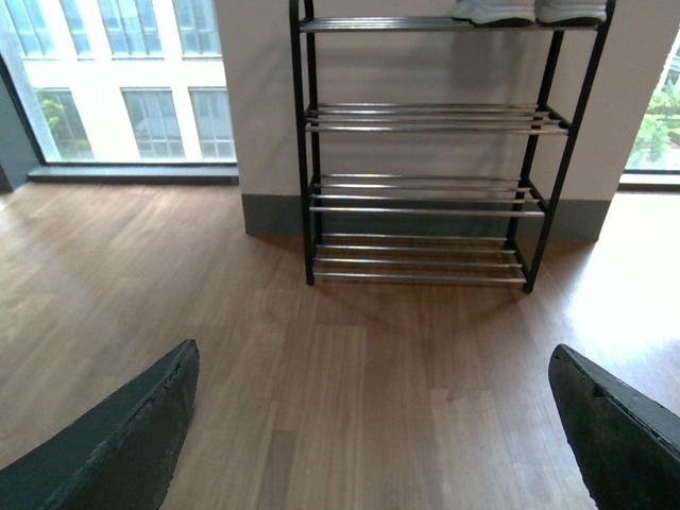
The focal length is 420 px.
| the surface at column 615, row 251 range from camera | 108 centimeters |
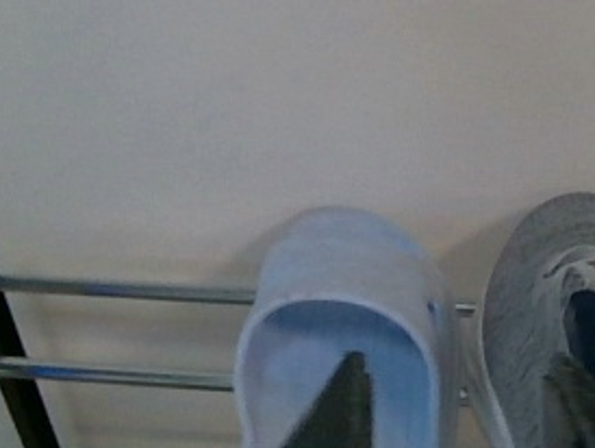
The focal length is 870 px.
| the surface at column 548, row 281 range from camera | 34 centimeters |
